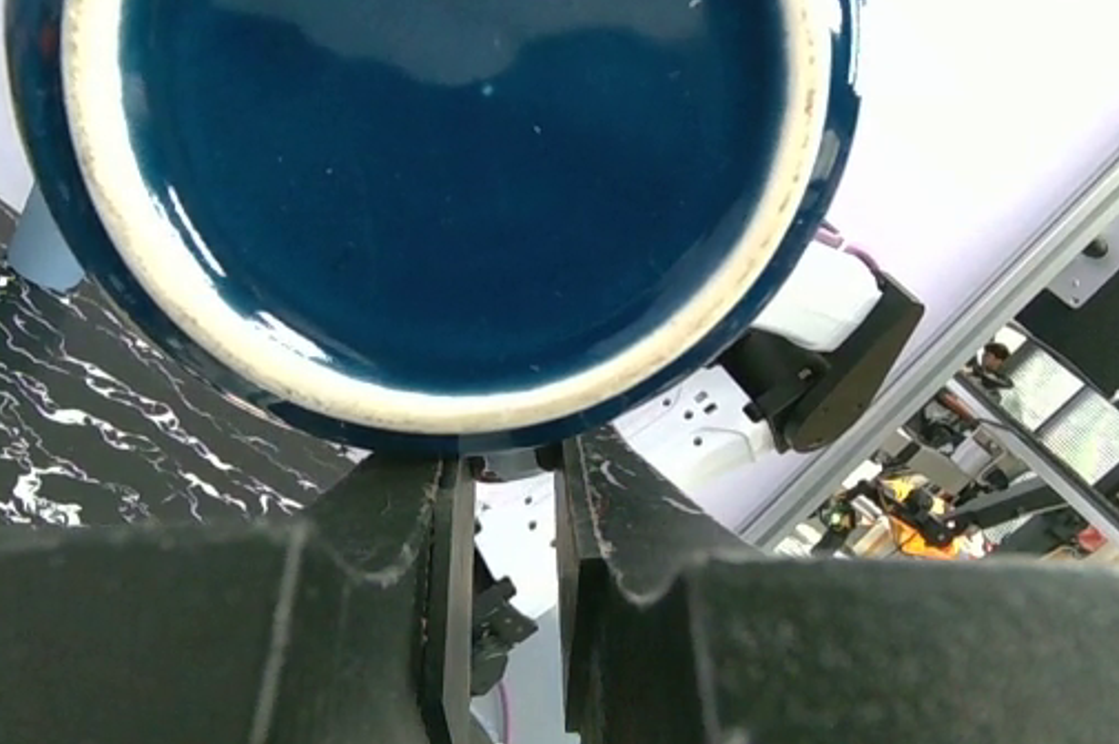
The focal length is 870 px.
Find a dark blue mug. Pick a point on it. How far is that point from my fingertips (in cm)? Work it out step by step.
Where the fingertips would meet: at (521, 397), depth ≈ 14.9 cm
Dark blue mug: at (433, 60), depth ≈ 9.0 cm
Ahead = object depth - fingertip depth = 9.0 - 14.9 = -5.9 cm
Right of the fingertips ≈ -0.8 cm
Down from the fingertips ≈ -4.3 cm
Total distance = √(ahead² + right² + down²) = √((-5.9)² + (-0.8)² + (-4.3)²) = 7.3 cm
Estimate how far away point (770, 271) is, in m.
0.10
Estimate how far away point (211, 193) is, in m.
0.09
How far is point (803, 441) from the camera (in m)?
0.53
